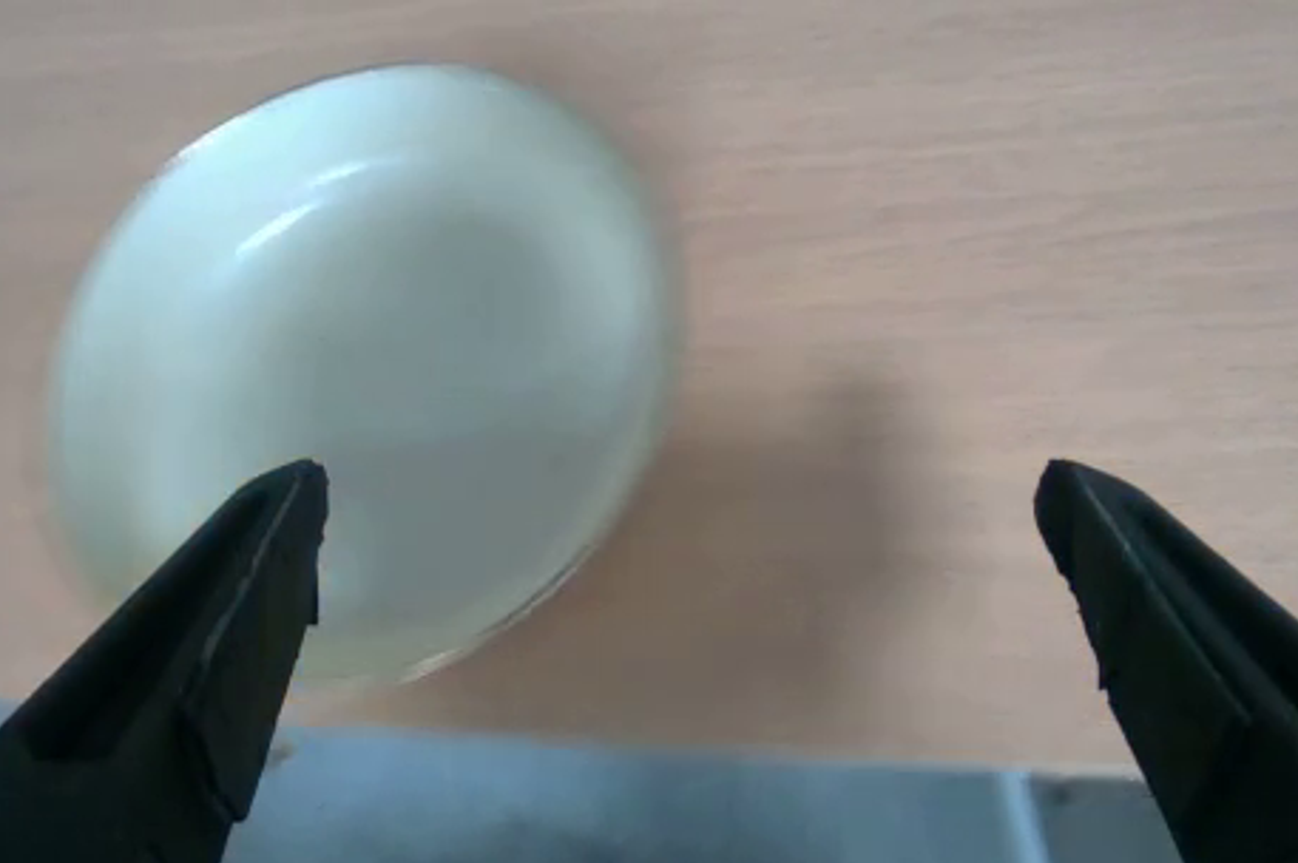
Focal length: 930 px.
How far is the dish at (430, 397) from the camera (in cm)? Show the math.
Actual size ≈ 14.8 cm
Edge pixels: (103, 244), (630, 491)
Size in pixels = sqrt((630 - 103)^2 + (491 - 244)^2) = 582 px
Depth = focal length * actual size / size in pixels = 930 * 14.8 / 582 = 23.6 cm
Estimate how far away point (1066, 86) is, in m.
0.236
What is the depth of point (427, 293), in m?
0.250
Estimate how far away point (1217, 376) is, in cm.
20.1
